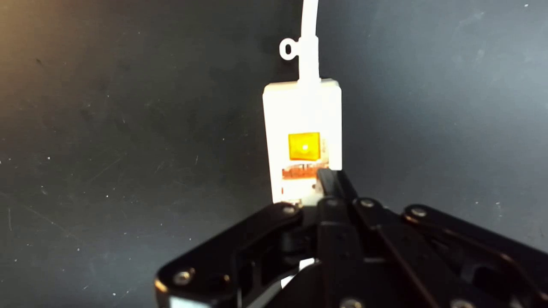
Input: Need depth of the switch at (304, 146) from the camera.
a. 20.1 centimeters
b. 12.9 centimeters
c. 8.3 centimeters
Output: a
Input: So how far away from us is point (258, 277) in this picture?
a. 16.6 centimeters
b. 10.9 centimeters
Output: b
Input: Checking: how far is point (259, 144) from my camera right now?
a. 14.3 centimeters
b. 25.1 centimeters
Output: b
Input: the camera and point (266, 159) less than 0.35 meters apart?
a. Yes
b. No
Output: a
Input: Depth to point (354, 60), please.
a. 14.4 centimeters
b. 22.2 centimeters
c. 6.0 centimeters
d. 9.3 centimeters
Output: b
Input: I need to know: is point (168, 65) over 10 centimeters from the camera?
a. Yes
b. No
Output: a
